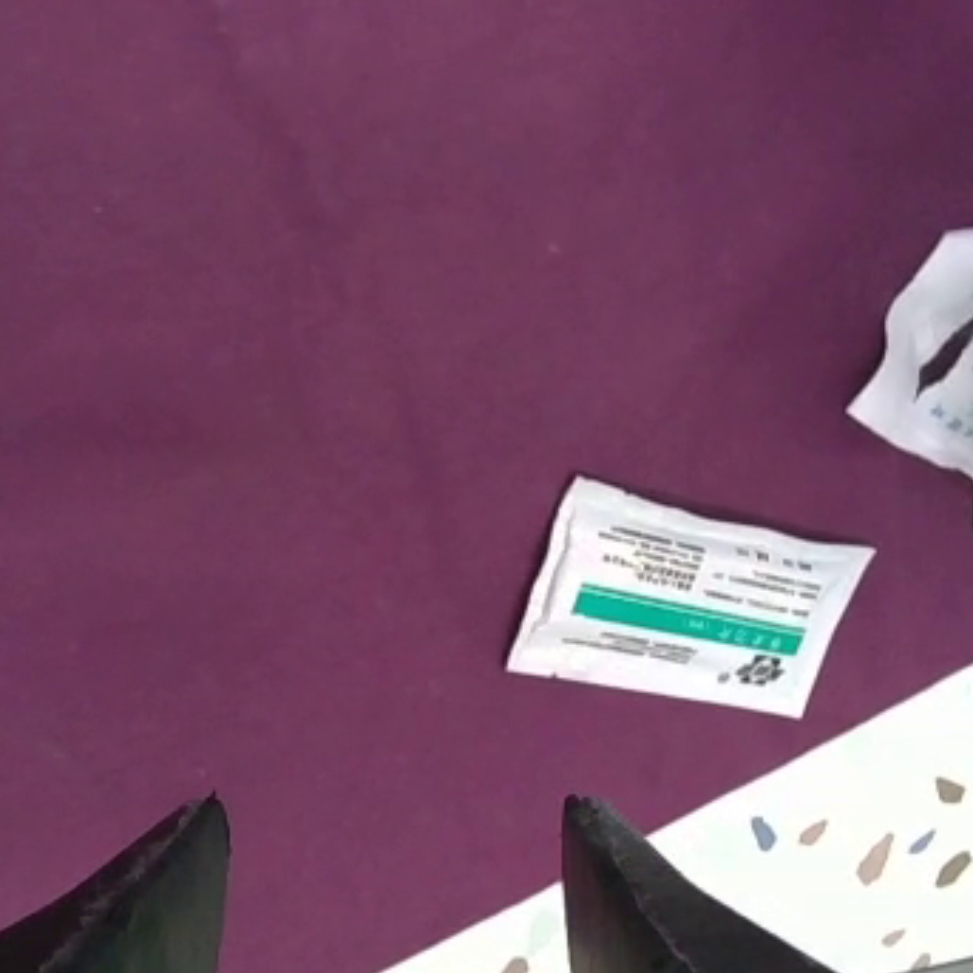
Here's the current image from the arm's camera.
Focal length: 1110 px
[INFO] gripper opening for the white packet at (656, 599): 1.8 inches
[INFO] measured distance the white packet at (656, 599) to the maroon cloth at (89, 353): 5.4 inches
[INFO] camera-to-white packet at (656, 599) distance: 10.3 inches
